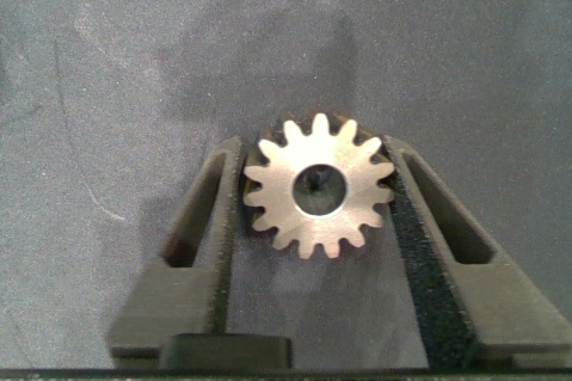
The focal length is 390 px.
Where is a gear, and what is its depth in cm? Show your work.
Location: (320, 194)
Opposite edges: (318, 114), (318, 243)
Apparent size = 243 − 114 = 129 px
Real size ≈ 3.7 cm
Distance from the camera = focal length × real size ÷ apparent size = 390 × 3.7 ÷ 129 = 11.2 cm
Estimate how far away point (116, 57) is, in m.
0.121
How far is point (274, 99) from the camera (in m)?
0.124
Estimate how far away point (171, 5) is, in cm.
11.7
